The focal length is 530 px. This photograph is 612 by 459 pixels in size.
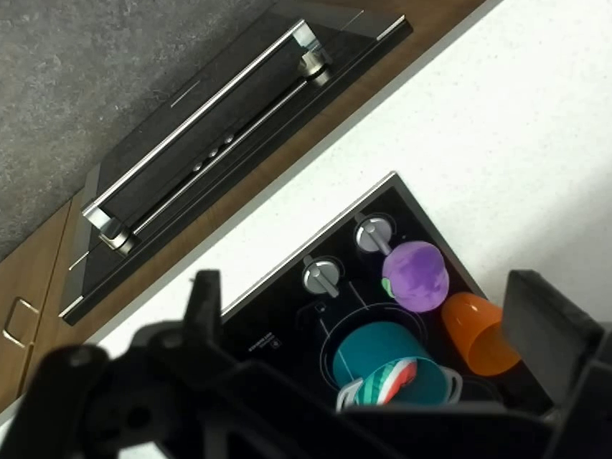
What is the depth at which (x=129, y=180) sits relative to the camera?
0.78 meters

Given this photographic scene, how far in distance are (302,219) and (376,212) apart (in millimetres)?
80

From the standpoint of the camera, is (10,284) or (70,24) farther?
(70,24)

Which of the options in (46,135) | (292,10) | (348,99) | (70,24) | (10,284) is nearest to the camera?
(348,99)

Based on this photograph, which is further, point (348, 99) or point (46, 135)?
point (46, 135)

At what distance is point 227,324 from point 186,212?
164 millimetres

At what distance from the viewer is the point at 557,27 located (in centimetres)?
53.6

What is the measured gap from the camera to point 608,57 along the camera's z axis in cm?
56.9

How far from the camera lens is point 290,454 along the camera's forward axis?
0.257 feet

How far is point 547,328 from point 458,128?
44.9cm

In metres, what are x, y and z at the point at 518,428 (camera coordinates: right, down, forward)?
(0.036, 0.034, 0.095)

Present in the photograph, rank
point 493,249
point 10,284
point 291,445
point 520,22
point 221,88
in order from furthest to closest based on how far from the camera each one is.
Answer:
point 10,284, point 221,88, point 493,249, point 520,22, point 291,445

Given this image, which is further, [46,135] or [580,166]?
[46,135]

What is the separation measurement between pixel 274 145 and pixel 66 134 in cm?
86.6

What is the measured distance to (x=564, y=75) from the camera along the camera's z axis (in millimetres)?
564

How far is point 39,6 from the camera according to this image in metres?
1.12

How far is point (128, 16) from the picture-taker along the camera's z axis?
3.841ft

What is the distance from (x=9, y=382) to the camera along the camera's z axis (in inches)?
25.89

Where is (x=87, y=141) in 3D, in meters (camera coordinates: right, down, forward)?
(-0.556, -0.223, 1.289)

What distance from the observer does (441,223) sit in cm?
60.7

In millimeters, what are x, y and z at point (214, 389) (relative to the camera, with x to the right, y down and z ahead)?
(-16, 28, 91)

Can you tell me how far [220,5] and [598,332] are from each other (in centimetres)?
125.2

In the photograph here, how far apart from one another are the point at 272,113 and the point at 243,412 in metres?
0.63
